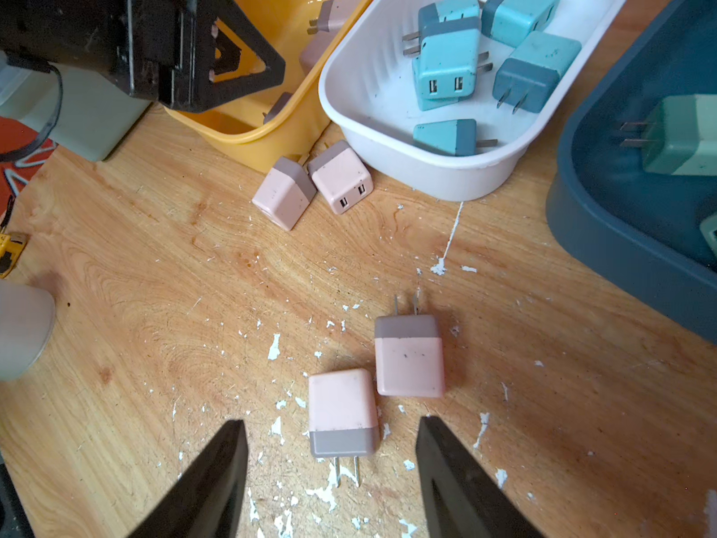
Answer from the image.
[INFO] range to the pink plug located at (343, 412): 18.8 centimeters.
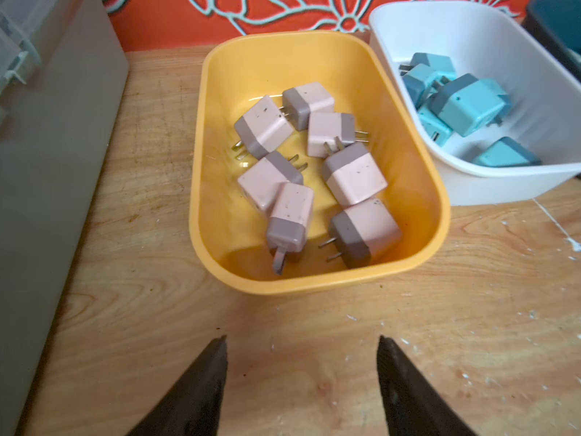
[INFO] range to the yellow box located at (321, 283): 13.0 centimeters.
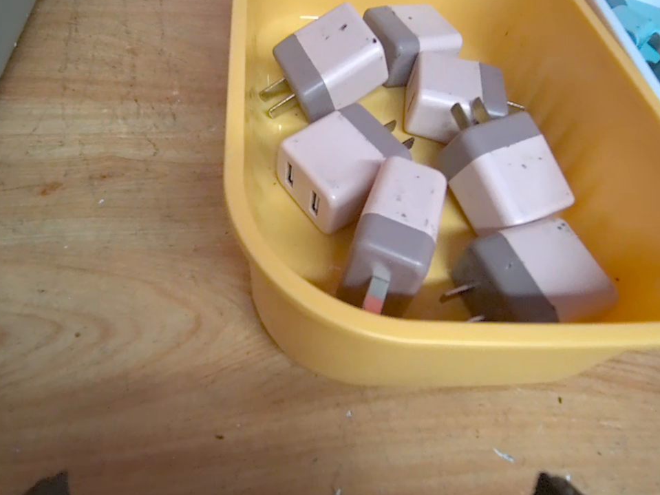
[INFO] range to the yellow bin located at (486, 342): 11.6 centimeters.
